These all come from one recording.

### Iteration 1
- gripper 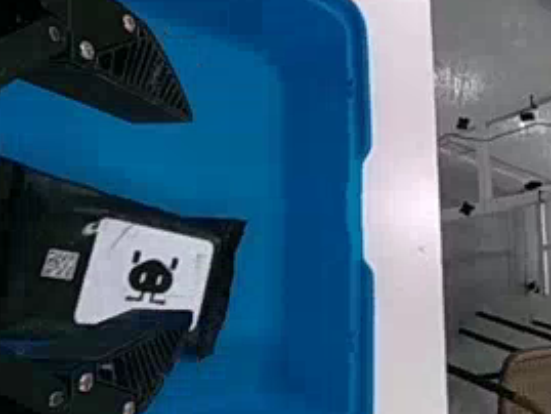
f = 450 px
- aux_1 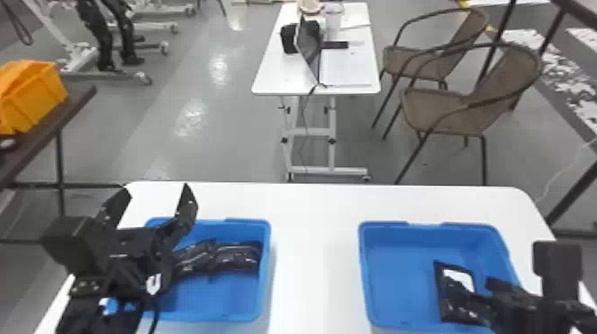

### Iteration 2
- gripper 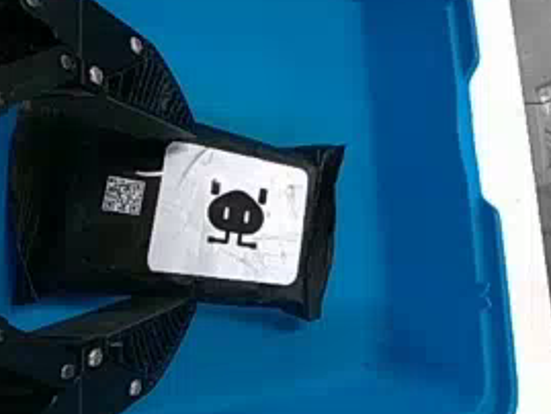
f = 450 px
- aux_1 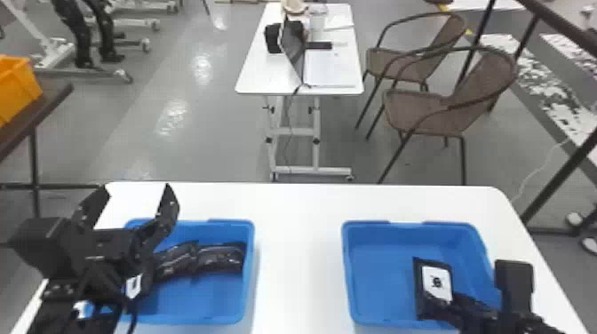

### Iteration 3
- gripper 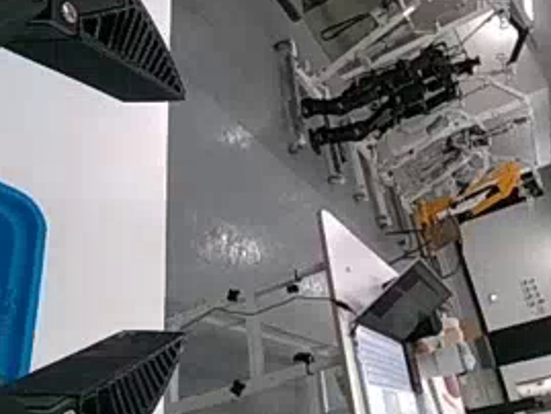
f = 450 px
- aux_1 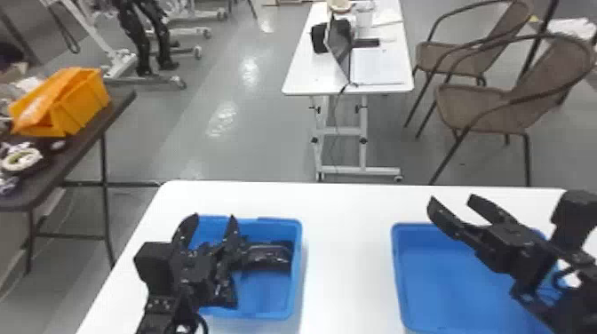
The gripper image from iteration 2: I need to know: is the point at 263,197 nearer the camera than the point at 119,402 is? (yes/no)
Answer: No
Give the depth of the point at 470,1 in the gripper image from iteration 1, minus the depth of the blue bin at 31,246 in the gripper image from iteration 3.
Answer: 175.9 centimetres
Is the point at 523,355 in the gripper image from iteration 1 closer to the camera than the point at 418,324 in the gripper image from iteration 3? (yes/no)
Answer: Yes
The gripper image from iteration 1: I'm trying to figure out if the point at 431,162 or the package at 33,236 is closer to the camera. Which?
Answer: The package at 33,236
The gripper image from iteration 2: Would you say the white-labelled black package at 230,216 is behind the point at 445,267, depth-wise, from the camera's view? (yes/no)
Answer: No
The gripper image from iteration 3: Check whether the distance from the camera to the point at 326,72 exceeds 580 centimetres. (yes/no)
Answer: No
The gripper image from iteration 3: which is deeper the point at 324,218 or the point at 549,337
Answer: The point at 549,337
